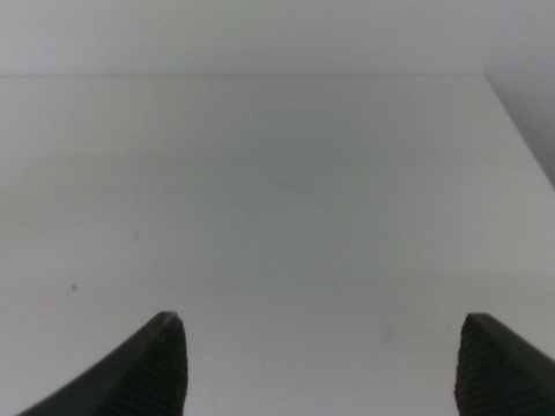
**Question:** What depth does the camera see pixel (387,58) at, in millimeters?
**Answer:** The image puts pixel (387,58) at a depth of 610mm.

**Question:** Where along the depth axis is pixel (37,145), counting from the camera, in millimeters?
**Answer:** From the lens, pixel (37,145) is about 513mm away.

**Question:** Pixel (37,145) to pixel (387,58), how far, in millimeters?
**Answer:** The Euclidean distance from pixel (37,145) to pixel (387,58) measures 390mm.

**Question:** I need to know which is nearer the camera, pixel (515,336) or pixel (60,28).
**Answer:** Looking at pixel (515,336) and pixel (60,28), the camera sits closer to pixel (515,336).

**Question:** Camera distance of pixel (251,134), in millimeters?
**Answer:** The distance from the camera to pixel (251,134) is 522mm.

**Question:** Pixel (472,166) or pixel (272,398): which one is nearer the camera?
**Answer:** Between pixel (472,166) and pixel (272,398), the one closer to the camera is pixel (272,398).

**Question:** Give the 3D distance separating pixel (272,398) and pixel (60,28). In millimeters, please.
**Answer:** The distance separating pixel (272,398) and pixel (60,28) is roughly 512mm.

